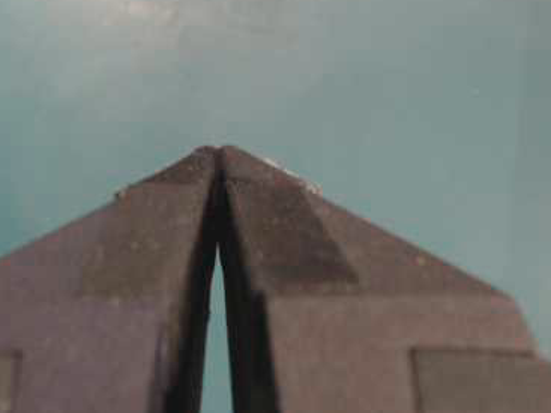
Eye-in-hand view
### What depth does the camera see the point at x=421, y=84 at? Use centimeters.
Roughly 29.2 cm.

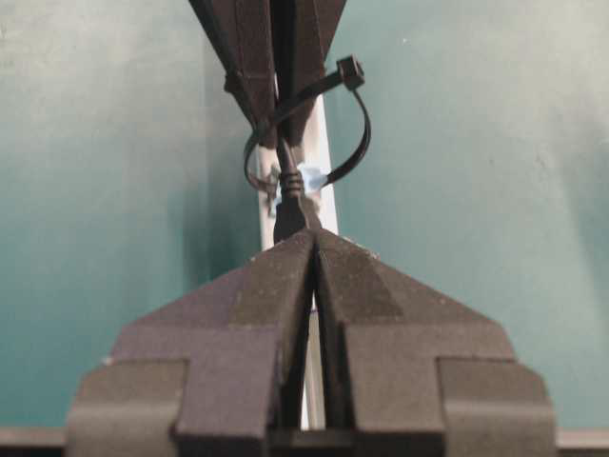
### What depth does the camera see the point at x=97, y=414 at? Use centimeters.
Roughly 6.6 cm.

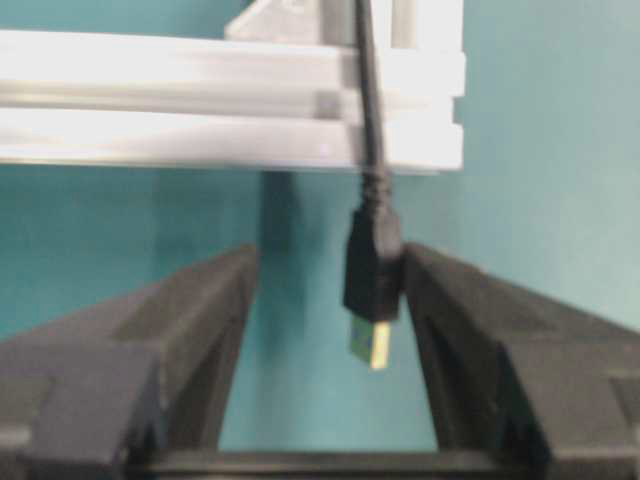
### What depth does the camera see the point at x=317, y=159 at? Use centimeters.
Roughly 16.1 cm.

